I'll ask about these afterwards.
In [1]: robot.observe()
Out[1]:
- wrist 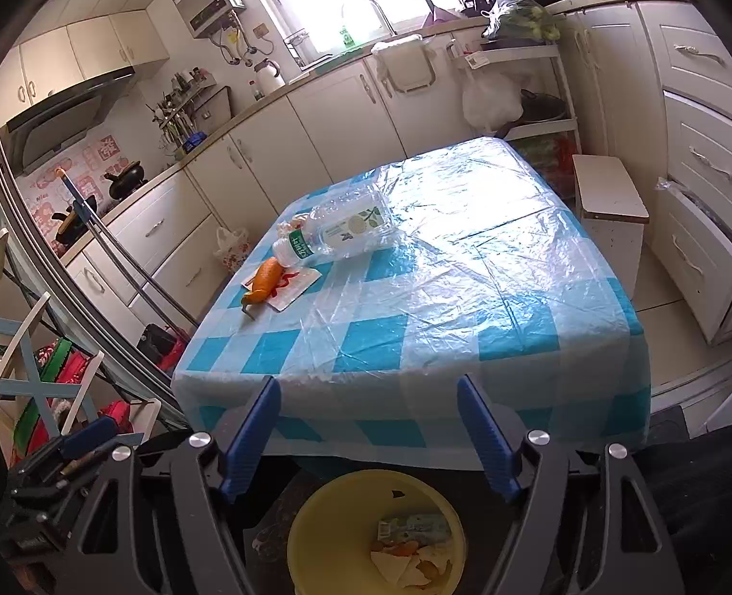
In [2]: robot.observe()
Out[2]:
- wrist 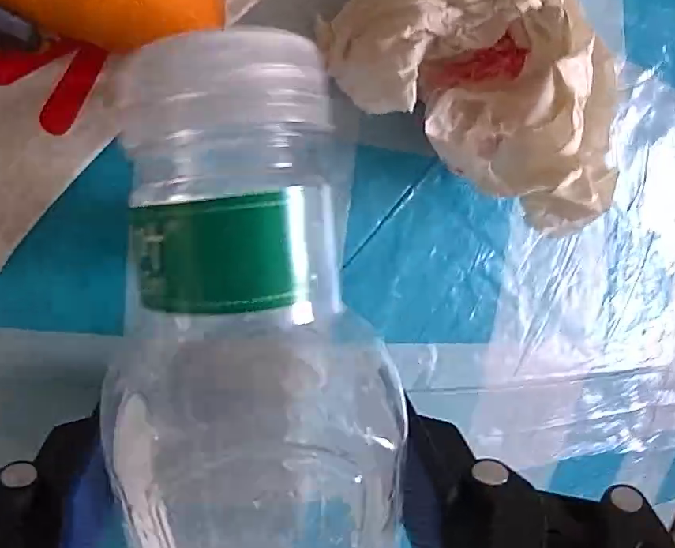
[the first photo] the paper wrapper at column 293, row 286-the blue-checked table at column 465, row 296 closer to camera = The blue-checked table
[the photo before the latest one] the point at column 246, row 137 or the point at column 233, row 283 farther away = The point at column 246, row 137
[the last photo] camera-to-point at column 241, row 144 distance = 8.4 cm
